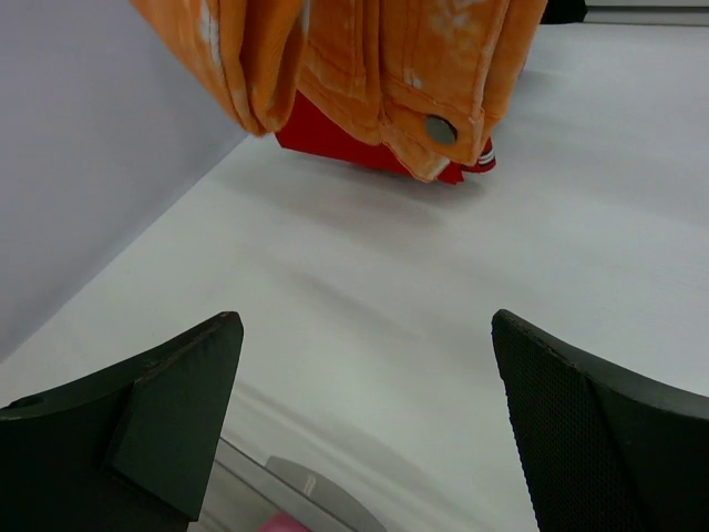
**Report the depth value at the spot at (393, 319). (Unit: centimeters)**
42.1

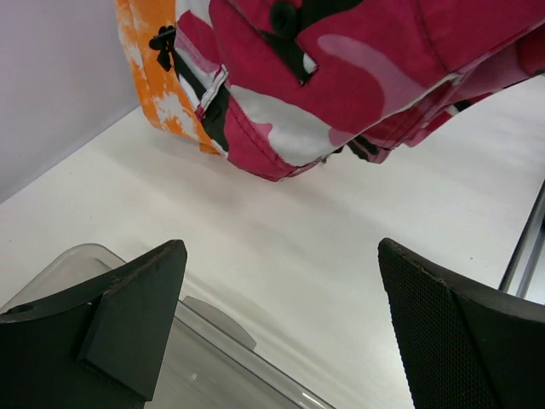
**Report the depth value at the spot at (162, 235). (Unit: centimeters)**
49.2

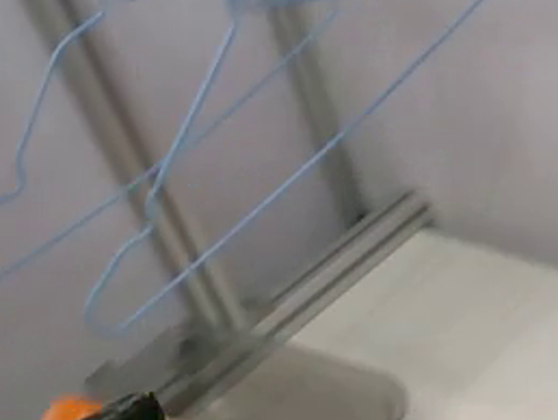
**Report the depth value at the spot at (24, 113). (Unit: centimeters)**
83.9

